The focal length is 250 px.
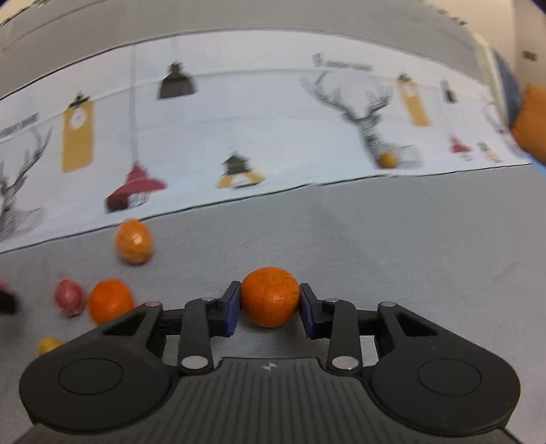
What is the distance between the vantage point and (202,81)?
328mm

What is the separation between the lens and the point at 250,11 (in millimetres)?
325

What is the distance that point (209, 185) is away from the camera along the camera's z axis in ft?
1.02

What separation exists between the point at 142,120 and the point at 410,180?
40.0cm

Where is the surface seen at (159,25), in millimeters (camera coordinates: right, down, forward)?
(-186, -334, 291)

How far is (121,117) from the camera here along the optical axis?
0.30 meters

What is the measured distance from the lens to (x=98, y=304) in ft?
0.45

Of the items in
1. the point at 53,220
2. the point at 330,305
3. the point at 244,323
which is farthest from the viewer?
the point at 53,220

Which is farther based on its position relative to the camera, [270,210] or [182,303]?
[270,210]

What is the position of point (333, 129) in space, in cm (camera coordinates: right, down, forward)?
(9.8, -15.5, 37.5)

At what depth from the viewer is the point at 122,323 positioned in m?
0.07

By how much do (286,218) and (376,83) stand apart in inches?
14.11

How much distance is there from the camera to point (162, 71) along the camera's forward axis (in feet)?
1.02

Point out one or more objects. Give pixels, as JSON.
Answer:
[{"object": "small yellow fruit", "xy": [48, 345]}, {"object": "orange cushion", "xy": [532, 120]}]

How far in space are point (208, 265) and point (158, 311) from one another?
116 mm

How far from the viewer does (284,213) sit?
257 mm

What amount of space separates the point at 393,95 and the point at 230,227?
414mm

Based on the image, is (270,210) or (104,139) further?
(104,139)
